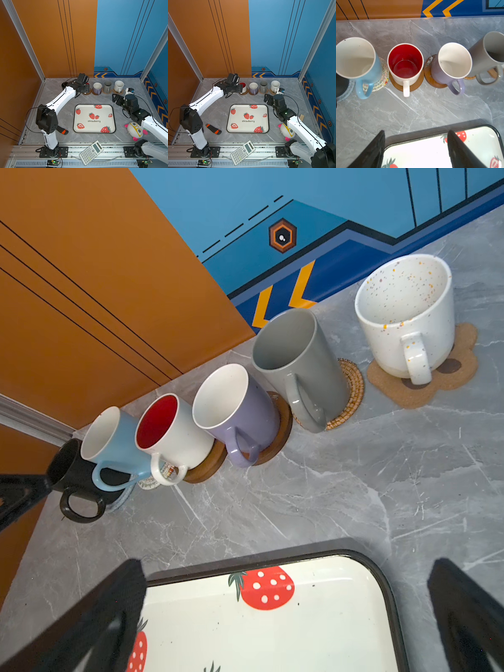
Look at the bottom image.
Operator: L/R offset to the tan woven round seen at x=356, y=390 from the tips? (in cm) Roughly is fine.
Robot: 9 cm right
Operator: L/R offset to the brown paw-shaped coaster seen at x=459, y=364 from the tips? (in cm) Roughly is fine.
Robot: 19 cm right
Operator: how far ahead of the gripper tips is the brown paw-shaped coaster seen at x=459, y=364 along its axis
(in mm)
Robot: 236 mm
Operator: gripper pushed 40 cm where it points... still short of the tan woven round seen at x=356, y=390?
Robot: No
